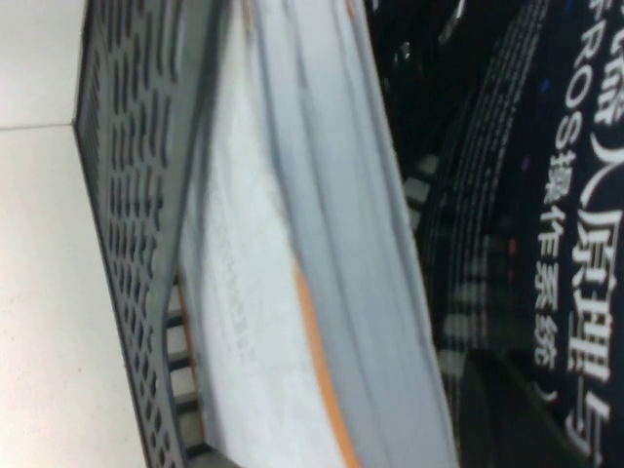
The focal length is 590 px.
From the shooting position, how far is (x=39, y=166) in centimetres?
36.8

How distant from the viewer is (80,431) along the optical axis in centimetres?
33.4

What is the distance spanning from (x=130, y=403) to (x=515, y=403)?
0.30m

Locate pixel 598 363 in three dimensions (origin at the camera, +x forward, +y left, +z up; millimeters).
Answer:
(89, -43, -18)

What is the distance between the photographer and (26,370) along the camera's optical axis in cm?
33.2

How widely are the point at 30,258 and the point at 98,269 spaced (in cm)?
3.8

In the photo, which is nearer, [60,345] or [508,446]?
[508,446]

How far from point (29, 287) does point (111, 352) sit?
0.06 metres

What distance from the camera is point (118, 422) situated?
343mm

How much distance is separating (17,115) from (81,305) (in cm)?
12.1

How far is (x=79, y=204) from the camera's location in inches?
14.60

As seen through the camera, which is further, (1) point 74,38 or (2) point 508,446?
(1) point 74,38

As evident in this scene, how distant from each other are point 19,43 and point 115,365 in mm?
184

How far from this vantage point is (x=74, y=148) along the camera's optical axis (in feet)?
1.25

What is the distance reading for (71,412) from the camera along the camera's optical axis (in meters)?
0.34

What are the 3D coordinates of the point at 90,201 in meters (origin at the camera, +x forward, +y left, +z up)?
(0.371, 0.137, 0.025)

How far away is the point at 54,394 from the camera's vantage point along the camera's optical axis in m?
0.33

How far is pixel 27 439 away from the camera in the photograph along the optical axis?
32.2 cm

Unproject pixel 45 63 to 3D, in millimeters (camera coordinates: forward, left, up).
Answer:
(320, 142, 96)

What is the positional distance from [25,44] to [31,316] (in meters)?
0.15

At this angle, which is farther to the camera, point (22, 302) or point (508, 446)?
point (22, 302)
